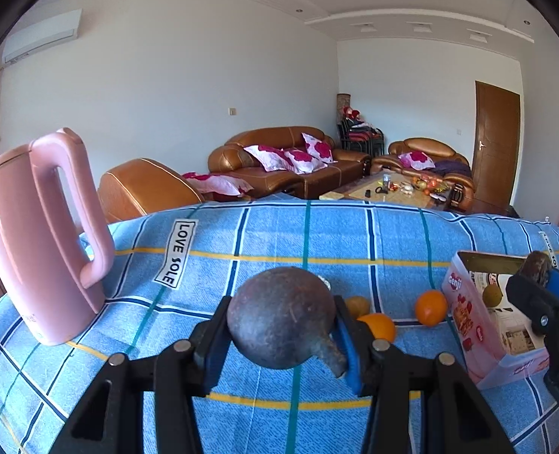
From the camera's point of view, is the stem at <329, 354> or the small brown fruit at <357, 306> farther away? small brown fruit
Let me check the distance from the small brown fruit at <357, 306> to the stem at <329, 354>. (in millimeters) 121
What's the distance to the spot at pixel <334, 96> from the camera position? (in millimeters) 3753
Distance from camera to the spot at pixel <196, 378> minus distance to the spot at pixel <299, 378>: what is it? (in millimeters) -86
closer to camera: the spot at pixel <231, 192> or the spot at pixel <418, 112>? spot at pixel <231, 192>
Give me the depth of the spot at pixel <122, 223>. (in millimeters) 328
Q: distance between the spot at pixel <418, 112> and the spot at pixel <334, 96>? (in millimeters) 1565
